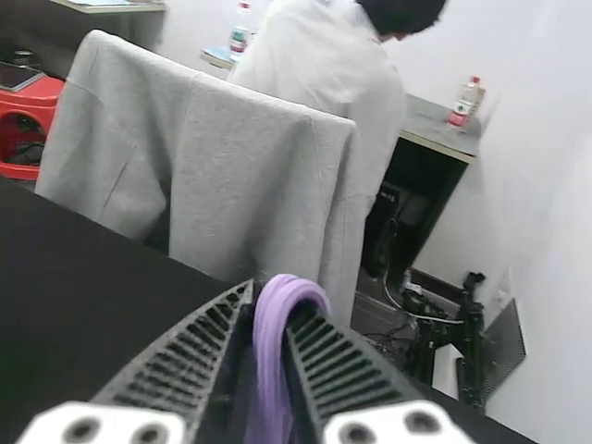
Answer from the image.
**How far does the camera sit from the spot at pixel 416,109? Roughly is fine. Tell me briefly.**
Its depth is about 1.9 m.

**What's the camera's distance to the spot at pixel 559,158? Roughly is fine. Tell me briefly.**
Approximately 1.5 m.

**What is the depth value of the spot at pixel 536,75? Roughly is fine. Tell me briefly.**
It's roughly 1.7 m from the lens.

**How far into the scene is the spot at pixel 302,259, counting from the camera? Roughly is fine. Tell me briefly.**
It's 0.8 m away.

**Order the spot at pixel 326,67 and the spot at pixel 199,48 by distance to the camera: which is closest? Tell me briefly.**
Should be the spot at pixel 326,67.

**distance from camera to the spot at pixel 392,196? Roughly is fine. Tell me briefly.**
Approximately 1.8 m.

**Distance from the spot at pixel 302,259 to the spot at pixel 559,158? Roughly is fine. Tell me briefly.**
roughly 1.2 m

